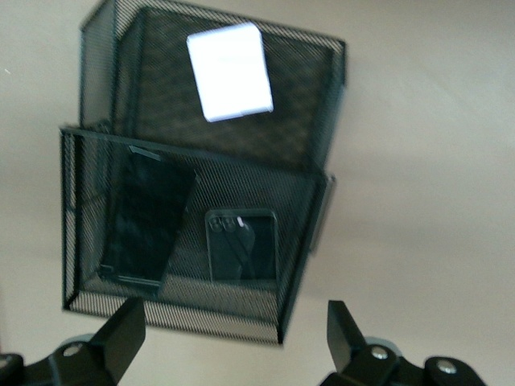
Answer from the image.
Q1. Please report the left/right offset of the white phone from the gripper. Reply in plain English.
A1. From here, 2.3cm to the left.

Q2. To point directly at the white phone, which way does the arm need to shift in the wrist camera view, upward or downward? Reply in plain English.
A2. Up, in the camera frame.

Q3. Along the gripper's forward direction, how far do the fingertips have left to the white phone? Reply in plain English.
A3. Around 25.6cm to go.

